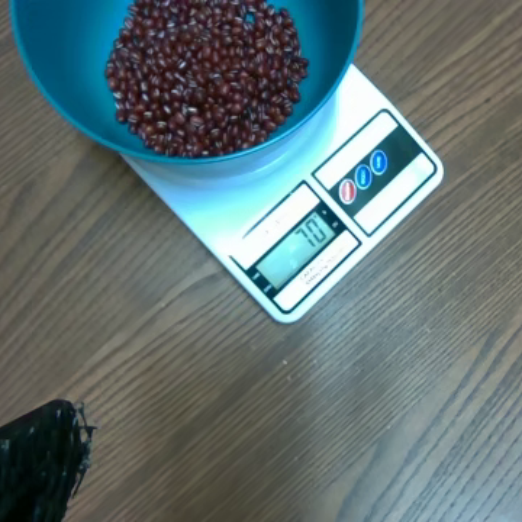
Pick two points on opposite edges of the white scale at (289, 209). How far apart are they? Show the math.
Real size: about 15.2 cm
Edges: (205, 244), (375, 85)
Size in pixels = sqrt((375 - 205)^2 + (244 - 85)^2) = 233 px
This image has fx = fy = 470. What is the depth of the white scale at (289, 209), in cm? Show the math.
Depth = focal length * real size / size in pixels = 470 * 15.2 / 233 = 30.7 cm
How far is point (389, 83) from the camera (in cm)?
33.5
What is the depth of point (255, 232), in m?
0.295
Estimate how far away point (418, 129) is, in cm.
33.2
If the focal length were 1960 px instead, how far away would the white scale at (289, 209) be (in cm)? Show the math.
Depth = focal length * real size / size in pixels = 1960 * 15.2 / 233 = 127.9 cm
